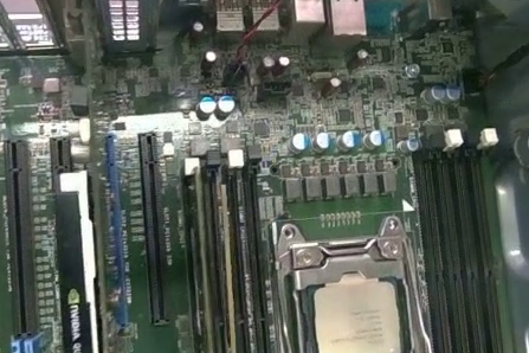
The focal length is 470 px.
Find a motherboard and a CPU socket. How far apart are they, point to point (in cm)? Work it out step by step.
Motherboard: at (181, 224), depth: about 22.8 cm
CPU socket: at (353, 341), depth: about 22.9 cm
Gap in the image plane: about 10.2 cm
Depth gap = 22.9 - 22.8 = 0.1 cm
Total distance = sqrt(gap in the image plane^2 + depth gap^2) = sqrt(10.2^2 + 0.1^2) = 10.2 cm
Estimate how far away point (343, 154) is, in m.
0.243
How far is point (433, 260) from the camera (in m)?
0.242
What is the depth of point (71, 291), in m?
0.153
